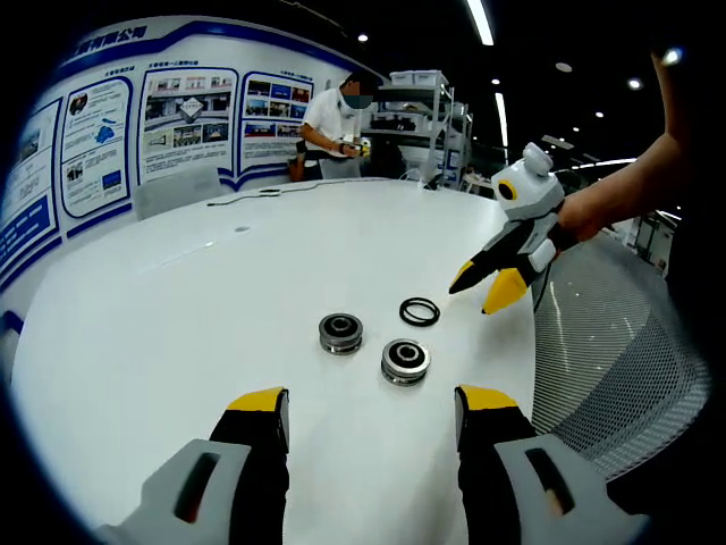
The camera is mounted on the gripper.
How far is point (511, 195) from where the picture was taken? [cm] ~23 centimeters
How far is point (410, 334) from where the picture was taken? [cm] ~25 centimeters
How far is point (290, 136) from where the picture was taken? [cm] ~228 centimeters
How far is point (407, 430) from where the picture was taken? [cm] ~15 centimeters
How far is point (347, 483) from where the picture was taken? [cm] ~11 centimeters
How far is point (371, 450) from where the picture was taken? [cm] ~14 centimeters
